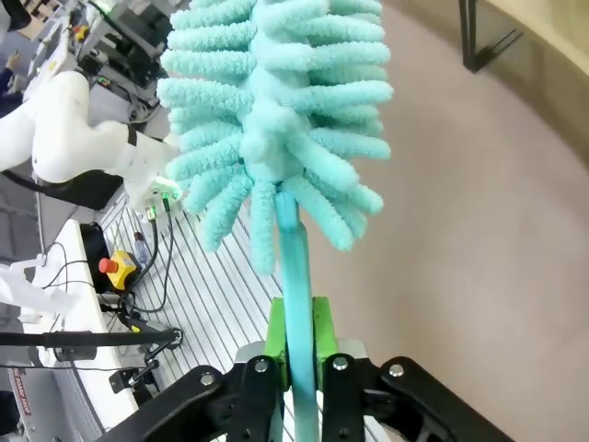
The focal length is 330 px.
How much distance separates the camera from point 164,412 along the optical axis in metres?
0.079

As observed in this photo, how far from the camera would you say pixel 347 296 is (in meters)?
0.441

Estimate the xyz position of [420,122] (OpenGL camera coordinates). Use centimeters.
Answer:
(18.2, 15.3, -44.1)

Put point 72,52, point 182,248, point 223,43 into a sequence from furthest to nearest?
1. point 72,52
2. point 182,248
3. point 223,43

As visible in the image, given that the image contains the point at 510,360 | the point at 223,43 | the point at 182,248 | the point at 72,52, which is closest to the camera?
the point at 223,43

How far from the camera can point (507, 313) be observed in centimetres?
34.5

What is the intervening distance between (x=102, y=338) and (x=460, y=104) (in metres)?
0.656

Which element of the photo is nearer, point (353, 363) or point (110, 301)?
point (353, 363)

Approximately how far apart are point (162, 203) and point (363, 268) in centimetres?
54.4

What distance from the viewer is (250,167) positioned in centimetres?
9.4

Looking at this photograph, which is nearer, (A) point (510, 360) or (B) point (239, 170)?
(B) point (239, 170)

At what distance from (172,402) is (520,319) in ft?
1.343

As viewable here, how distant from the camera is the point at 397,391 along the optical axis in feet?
0.273

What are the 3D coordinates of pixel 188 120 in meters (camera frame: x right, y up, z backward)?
(-0.034, 0.035, -0.100)

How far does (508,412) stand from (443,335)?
0.145 meters

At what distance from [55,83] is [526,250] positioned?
86.1 centimetres

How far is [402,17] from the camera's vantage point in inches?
19.05

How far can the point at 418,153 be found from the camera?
0.435 m

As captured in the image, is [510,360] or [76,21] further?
[76,21]

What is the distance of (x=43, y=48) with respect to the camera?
183.5 centimetres

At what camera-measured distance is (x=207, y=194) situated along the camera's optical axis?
0.338 ft

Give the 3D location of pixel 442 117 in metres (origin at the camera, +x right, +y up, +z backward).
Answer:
(0.212, 0.158, -0.428)

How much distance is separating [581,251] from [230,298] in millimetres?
640
